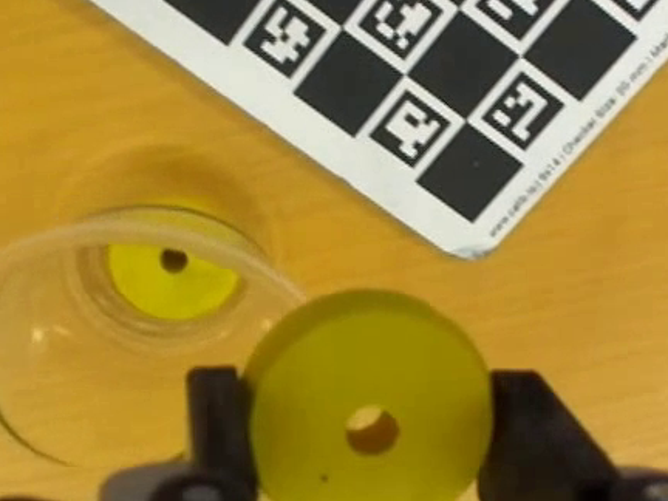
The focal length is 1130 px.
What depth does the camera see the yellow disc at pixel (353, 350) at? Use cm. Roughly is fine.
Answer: 16
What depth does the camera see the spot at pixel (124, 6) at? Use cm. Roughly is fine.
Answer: 27
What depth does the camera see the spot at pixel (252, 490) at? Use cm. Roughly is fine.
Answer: 13
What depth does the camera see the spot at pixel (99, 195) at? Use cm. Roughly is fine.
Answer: 31
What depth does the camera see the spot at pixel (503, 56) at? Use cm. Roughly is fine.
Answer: 29
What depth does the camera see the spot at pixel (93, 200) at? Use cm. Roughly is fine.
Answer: 31
